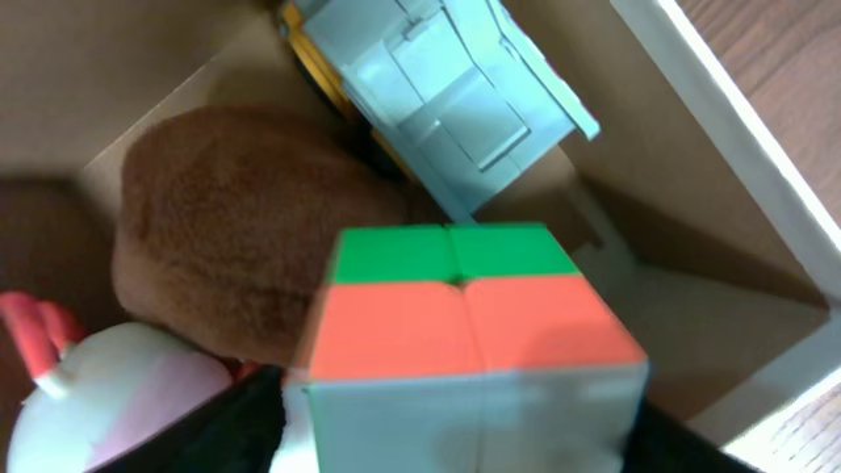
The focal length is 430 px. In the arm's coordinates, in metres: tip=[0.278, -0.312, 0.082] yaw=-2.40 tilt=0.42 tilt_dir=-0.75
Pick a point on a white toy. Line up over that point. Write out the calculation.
White toy: at (124, 382)
Where the gripper would land: (420, 388)
Error right in the picture ≈ -0.071 m
Error up in the picture ≈ -0.002 m
Picture right, in the arm's axes = (cos(yaw), sin(yaw)) = (cos(-2.40), sin(-2.40)) = (-0.737, -0.675)
Picture up, in the arm's axes = (-sin(yaw), cos(yaw)) = (0.675, -0.737)
Move = error right · picture right + error up · picture up = -0.071 · (-0.737, -0.675) + (-0.002) · (0.675, -0.737) = (0.051, 0.049) m
Goal = tip + move = (0.278, -0.312) + (0.051, 0.049) = (0.329, -0.263) m
Length of the move = √(0.051² + 0.049²) = 0.071 m
Lined up before the move (within 0.02 m)? 0.071 ≥ 0.02, so no
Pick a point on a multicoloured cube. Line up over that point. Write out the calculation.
Multicoloured cube: at (468, 372)
Where the gripper would land: (420, 388)
Error right in the picture ≈ 0.009 m
Error up in the picture ≈ 0.015 m
Picture right, in the arm's axes = (cos(yaw), sin(yaw)) = (cos(-2.40), sin(-2.40)) = (-0.737, -0.675)
Picture up, in the arm's axes = (-sin(yaw), cos(yaw)) = (0.675, -0.737)
Move = error right · picture right + error up · picture up = 0.009 · (-0.737, -0.675) + 0.015 · (0.675, -0.737) = (0.003, -0.017) m
Goal = tip + move = (0.278, -0.312) + (0.003, -0.017) = (0.281, -0.329) m
Length of the move = √(0.003² + (-0.017)²) = 0.017 m
Lined up before the move (within 0.02 m)? 0.017 < 0.02, so yes
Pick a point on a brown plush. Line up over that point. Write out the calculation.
Brown plush: at (246, 189)
Where the gripper would land: (420, 388)
Error right in the picture ≈ -0.047 m
Error up in the picture ≈ 0.045 m
Picture right, in the arm's axes = (cos(yaw), sin(yaw)) = (cos(-2.40), sin(-2.40)) = (-0.737, -0.675)
Picture up, in the arm's axes = (-sin(yaw), cos(yaw)) = (0.675, -0.737)
Move = error right · picture right + error up · picture up = -0.047 · (-0.737, -0.675) + 0.045 · (0.675, -0.737) = (0.065, -0.001) m
Goal = tip + move = (0.278, -0.312) + (0.065, -0.001) = (0.343, -0.313) m
Length of the move = √(0.065² + (-0.001)²) = 0.065 m
Lined up before the move (within 0.02 m)? 0.065 ≥ 0.02, so no
